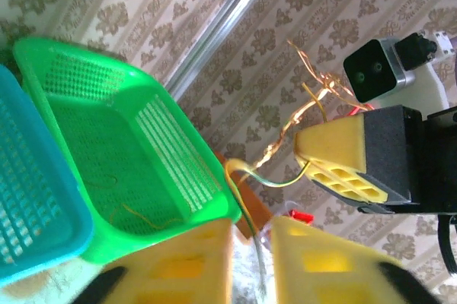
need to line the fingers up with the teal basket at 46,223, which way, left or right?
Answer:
Left, as far as I can tell.
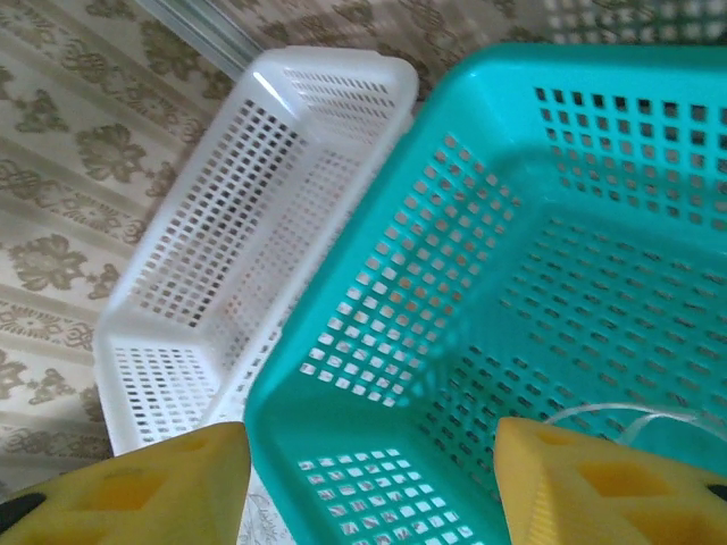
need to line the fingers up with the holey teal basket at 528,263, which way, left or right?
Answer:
Right, as far as I can tell.
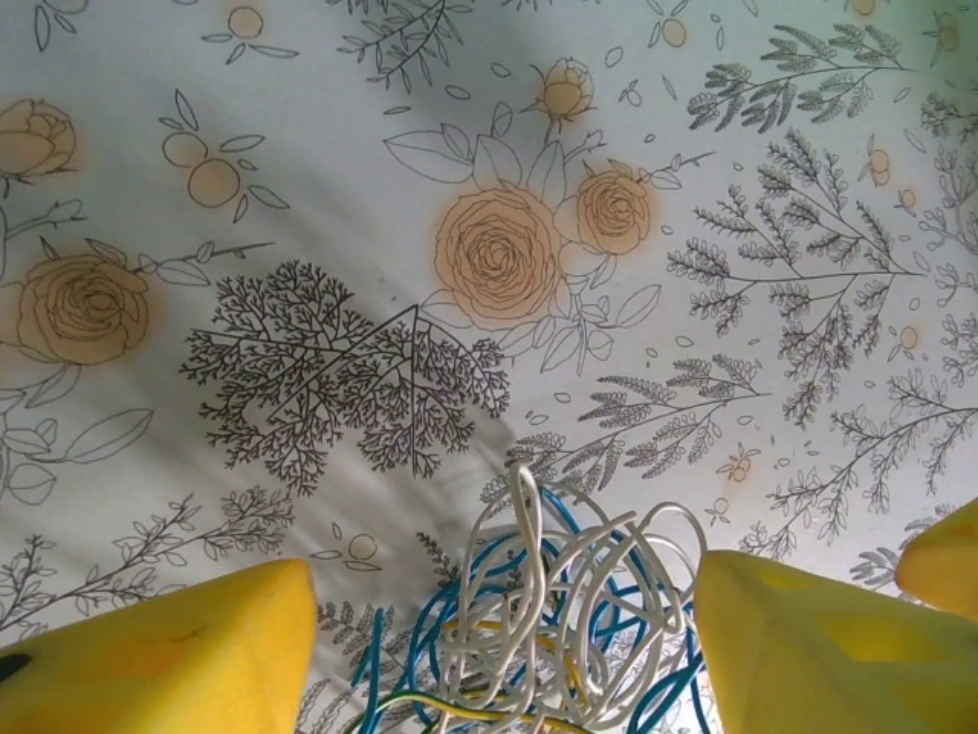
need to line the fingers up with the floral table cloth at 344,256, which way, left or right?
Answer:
Left, as far as I can tell.
